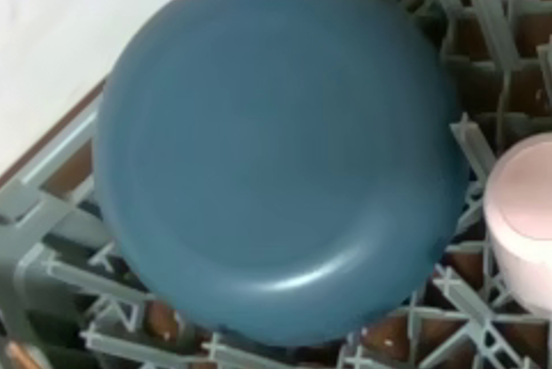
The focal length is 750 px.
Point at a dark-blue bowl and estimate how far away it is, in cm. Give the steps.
Pixel: (273, 143)
Edges: (95, 156), (463, 156)
Size in the image = 463 - 95 = 368 px
Physical size: about 18.2 cm
Distance from the camera = focal length * physical size / size in the image = 750 * 18.2 / 368 = 37.1 cm
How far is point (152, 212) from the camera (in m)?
0.36
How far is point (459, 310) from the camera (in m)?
0.38
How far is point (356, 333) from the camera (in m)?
0.41
